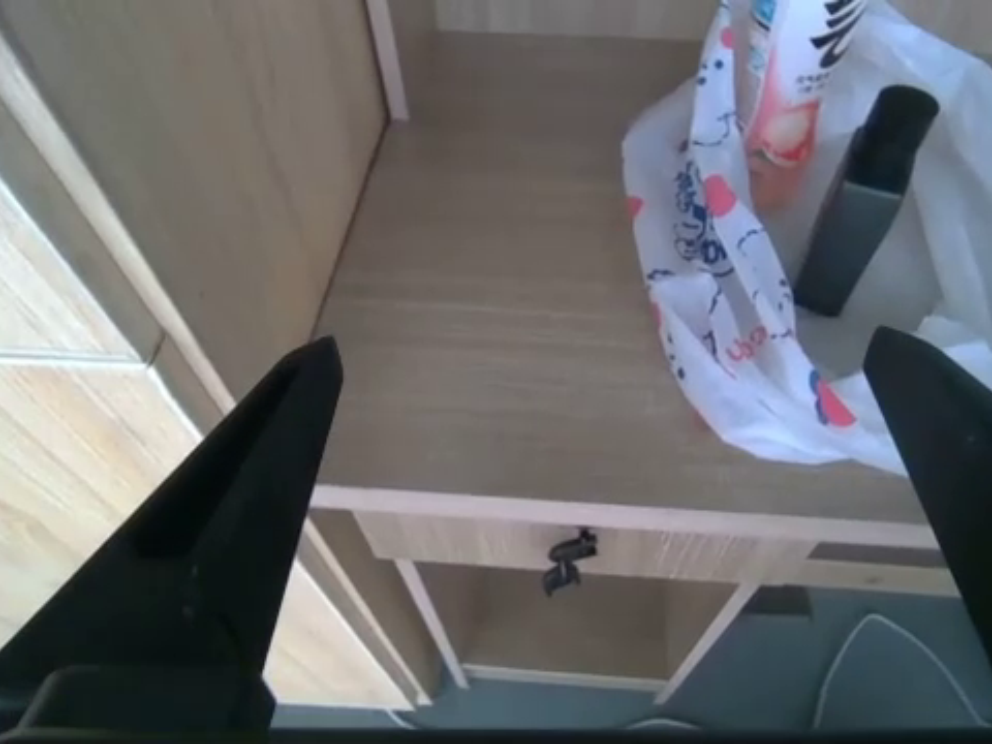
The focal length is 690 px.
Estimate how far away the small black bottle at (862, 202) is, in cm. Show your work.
Actual size ≈ 13.1 cm
Edge pixels: (811, 311), (915, 90)
Size in pixels = √((915 − 811)² + (311 − 90)²) = 244 px
Distance from the camera = focal length × actual size ÷ size in pixels = 690 × 13.1 ÷ 244 = 37.0 cm
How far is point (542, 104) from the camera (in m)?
0.539
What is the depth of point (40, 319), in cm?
24.8
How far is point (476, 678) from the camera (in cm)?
93.6
